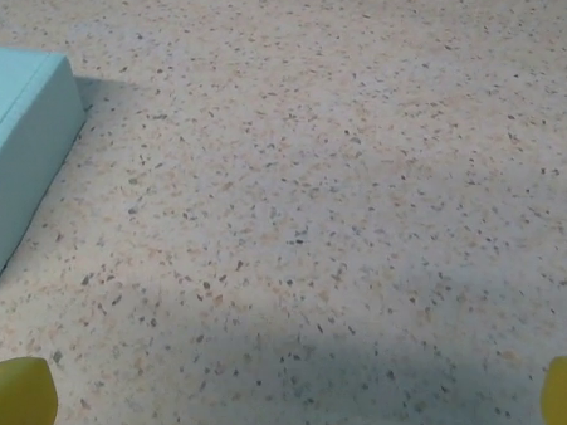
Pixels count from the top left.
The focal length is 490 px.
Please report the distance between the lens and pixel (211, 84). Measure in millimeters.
272 millimeters
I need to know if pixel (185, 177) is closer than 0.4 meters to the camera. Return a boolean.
true
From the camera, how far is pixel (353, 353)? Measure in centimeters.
18.3 centimeters
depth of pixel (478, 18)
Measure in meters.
0.326 meters
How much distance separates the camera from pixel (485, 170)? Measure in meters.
0.242 meters
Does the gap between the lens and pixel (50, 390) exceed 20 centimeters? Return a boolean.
false
